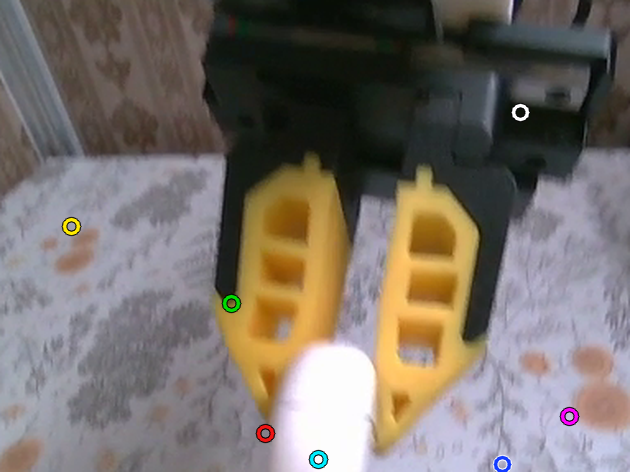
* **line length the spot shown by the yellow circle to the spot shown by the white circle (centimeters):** 63
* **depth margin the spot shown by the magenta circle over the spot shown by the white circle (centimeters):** 23
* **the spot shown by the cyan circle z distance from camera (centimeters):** 11
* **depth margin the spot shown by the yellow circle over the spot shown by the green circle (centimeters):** 56
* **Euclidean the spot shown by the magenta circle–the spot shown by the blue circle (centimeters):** 6
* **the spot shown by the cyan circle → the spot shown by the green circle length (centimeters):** 5
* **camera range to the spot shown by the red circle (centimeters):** 42
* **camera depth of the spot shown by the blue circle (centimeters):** 37
